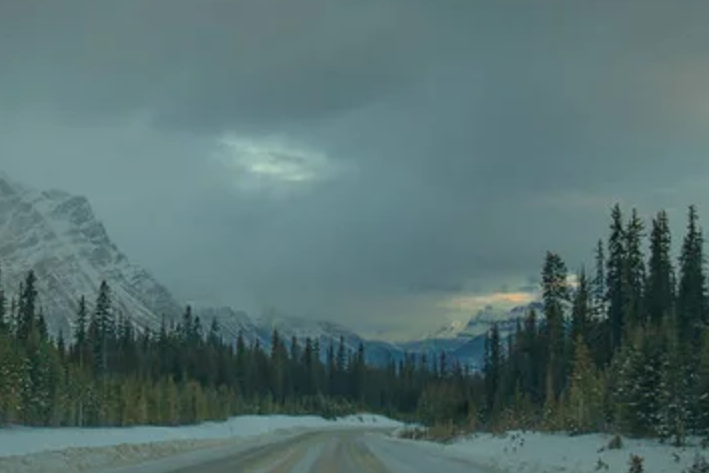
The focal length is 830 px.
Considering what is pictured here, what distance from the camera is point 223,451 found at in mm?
42954

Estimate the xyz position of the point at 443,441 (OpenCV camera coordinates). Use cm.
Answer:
(676, 1563, 6426)

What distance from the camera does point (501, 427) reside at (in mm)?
65077

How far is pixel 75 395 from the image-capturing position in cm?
7552

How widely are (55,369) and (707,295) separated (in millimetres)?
59810

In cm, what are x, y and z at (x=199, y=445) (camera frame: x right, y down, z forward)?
(-976, 1310, 5238)

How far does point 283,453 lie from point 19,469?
20026 millimetres

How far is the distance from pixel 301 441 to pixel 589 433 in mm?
22420

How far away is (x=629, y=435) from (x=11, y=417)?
4240cm

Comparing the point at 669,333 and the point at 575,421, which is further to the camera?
the point at 575,421

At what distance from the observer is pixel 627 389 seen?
45032 millimetres

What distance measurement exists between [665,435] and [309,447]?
67.0ft

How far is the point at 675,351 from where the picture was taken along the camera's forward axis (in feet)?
139

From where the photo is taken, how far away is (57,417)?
71.2 metres

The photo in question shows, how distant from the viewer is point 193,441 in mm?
58387

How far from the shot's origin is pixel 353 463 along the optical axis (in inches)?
1300

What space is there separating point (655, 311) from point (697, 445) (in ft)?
138

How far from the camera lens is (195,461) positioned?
3301 centimetres

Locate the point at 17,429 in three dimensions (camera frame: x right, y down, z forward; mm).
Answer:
(-22132, 12642, 54382)
